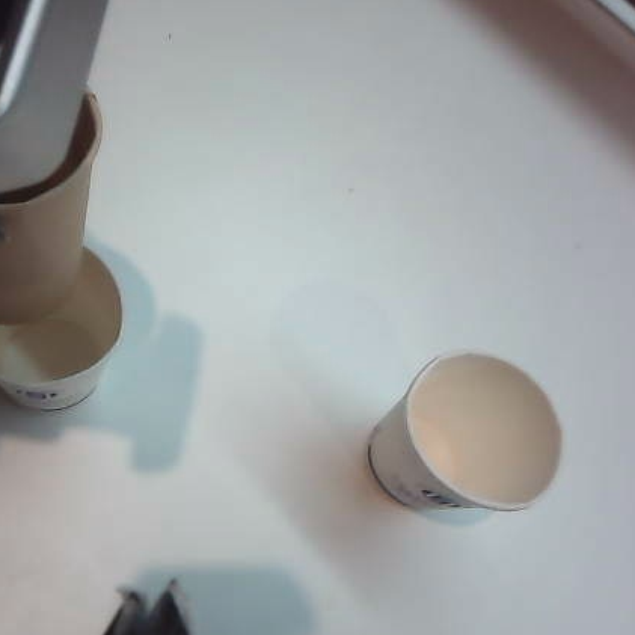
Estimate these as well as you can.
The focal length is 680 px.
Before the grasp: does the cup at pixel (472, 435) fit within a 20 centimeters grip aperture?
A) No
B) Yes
B
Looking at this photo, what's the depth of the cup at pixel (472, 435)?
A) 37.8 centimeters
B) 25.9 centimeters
A
